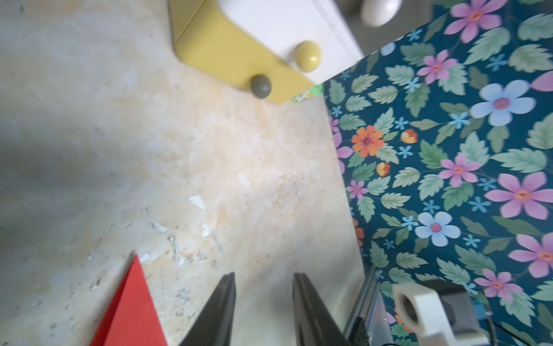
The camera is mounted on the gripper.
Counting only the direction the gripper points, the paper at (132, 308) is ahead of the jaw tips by 2 centimetres.
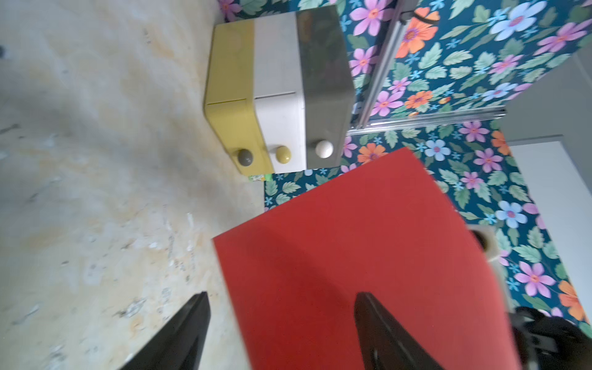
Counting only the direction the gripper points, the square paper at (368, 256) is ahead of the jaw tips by 2 centimetres.
